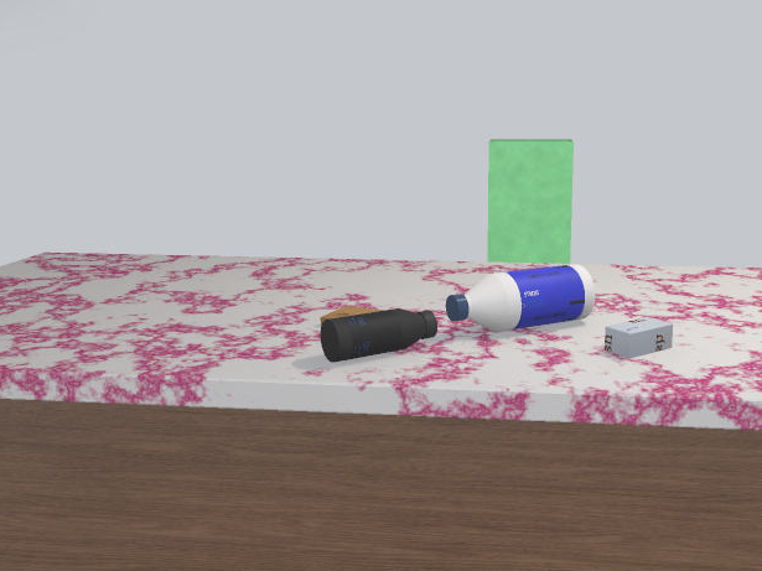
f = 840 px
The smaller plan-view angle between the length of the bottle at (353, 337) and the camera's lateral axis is 29 deg.
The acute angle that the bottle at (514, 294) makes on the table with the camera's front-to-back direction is 66 deg.
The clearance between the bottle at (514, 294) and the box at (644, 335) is 8.1 cm.
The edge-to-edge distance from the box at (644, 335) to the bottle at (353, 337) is 17.8 cm.
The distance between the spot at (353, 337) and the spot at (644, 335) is 30.2 cm.
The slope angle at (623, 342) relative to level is 90 deg.
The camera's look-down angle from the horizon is 13 deg.
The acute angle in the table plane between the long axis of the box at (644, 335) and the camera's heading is 59 deg.
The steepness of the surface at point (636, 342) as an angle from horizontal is 90 deg.
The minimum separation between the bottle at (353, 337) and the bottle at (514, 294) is 3.2 cm.
